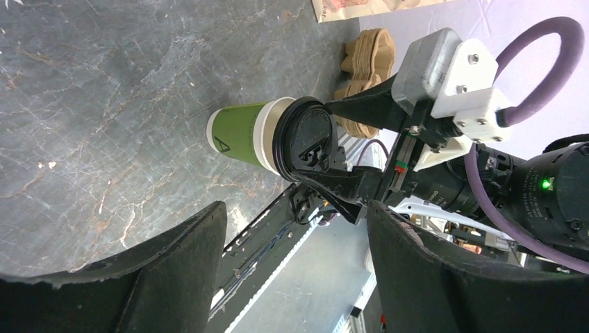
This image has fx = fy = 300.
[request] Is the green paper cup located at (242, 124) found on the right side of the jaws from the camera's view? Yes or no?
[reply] no
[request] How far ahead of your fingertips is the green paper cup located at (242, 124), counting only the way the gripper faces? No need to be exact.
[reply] approximately 0.17 m
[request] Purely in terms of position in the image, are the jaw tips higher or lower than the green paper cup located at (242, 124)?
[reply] lower
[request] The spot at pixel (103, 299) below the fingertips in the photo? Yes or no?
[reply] yes
